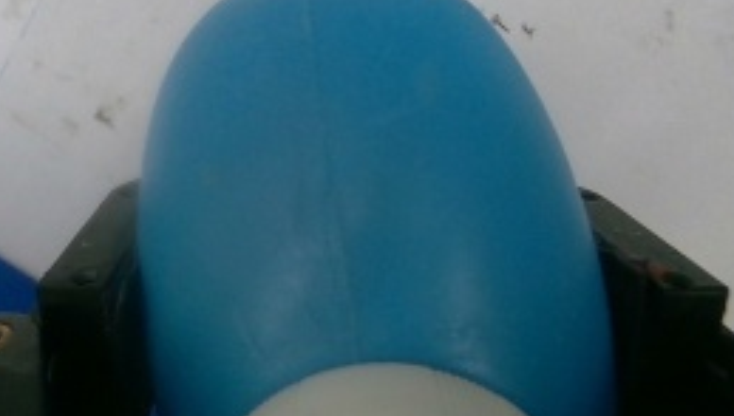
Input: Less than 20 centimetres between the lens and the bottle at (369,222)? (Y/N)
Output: Y
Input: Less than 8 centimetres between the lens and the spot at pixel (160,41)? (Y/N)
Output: N
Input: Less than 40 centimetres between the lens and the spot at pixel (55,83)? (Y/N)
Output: Y
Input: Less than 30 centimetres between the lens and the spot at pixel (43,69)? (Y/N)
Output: Y
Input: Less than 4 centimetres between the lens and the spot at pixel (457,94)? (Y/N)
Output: N
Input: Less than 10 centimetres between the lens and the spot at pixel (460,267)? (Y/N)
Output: Y
